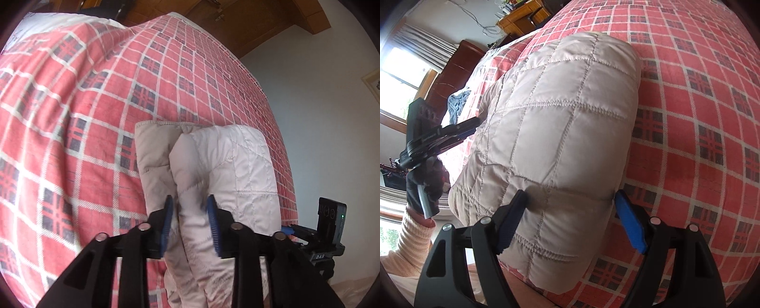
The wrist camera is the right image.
Q: Distance of point (565, 176) from the lens in inches?
A: 4.3in
Q: Relative to the pale beige quilted padded jacket at (560, 132), how far back does point (603, 268) sit in inches?
A: 1.1in
Q: please estimate depth for point (562, 141)
Give it in inches.
A: 4.5in
Q: What's the as-the-crow-flies distance from the crumpled blue cloth at (457, 104) to the pale beige quilted padded jacket at (560, 132) in inches?
A: 81.0in
Q: From point (562, 141), how far is point (627, 53) in inches?
A: 4.8in
Q: Camera distance of the crumpled blue cloth at (457, 104) in inches?
A: 54.6in
Q: Depth reading at point (627, 53) in inches?
A: 4.8in
